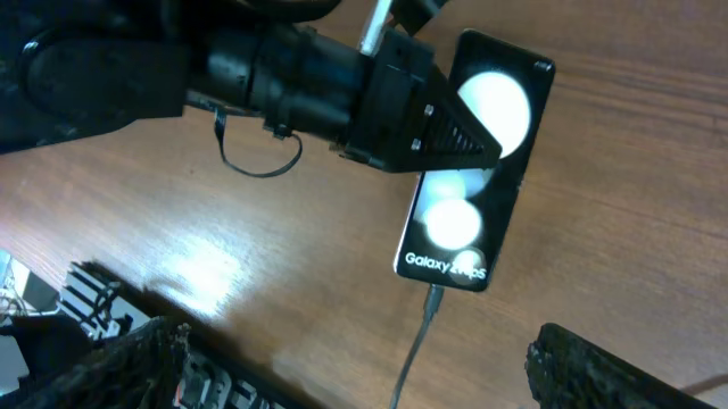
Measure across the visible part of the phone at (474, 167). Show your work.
True size ≈ 17.2 cm
Endpoints: (440, 284), (510, 45)
Size in pixels = √((510 - 440)² + (284 - 45)²) = 249 px
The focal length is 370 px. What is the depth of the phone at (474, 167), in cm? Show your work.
Depth = focal length × true size / size in pixels = 370 × 17.2 / 249 = 25.6 cm
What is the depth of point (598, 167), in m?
0.272
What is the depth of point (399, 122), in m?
0.200
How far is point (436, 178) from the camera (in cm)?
25.7
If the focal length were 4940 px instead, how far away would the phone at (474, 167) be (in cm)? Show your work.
Depth = focal length × true size / size in pixels = 4940 × 17.2 / 249 = 341.2 cm
